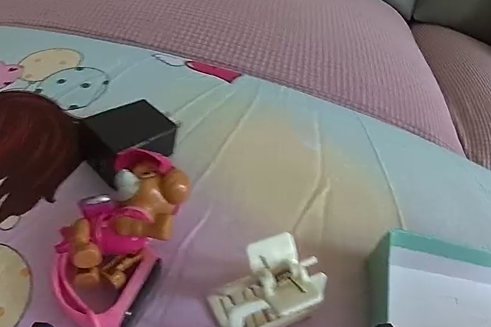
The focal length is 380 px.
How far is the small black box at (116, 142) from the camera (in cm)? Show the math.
Real span ≈ 5.7 cm
Endpoints: (86, 160), (164, 115)
Span in pixels = √((164 − 86)² + (160 − 115)²) = 90 px
Distance = focal length × real span ÷ span in pixels = 380 × 5.7 ÷ 90 = 24.1 cm
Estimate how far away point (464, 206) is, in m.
0.26
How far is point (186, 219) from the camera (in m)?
0.22
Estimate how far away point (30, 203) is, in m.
0.21
